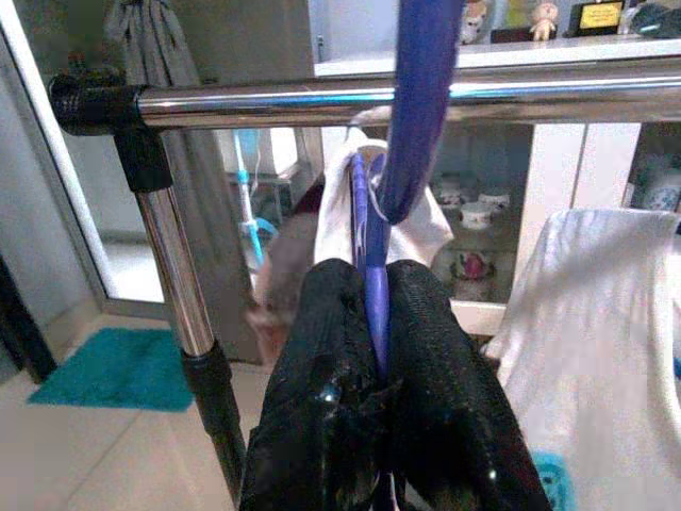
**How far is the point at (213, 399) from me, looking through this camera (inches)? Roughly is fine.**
That's 14 inches.

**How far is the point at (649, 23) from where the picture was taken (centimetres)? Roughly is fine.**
About 56 centimetres from the camera.

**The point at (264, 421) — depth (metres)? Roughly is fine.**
Approximately 0.06 metres.

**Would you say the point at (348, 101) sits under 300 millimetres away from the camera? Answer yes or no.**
yes

